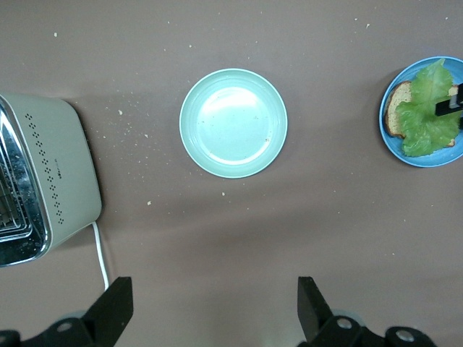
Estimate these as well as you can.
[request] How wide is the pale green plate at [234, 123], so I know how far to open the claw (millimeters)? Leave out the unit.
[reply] 200
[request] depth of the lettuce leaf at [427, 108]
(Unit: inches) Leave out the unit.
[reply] 19.4
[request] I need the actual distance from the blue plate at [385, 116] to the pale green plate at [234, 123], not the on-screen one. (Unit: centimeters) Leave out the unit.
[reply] 28.1
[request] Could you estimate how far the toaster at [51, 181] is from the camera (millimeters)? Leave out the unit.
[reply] 409
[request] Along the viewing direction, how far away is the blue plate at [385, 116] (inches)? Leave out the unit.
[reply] 20.2
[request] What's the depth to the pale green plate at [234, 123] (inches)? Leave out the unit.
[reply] 20.9
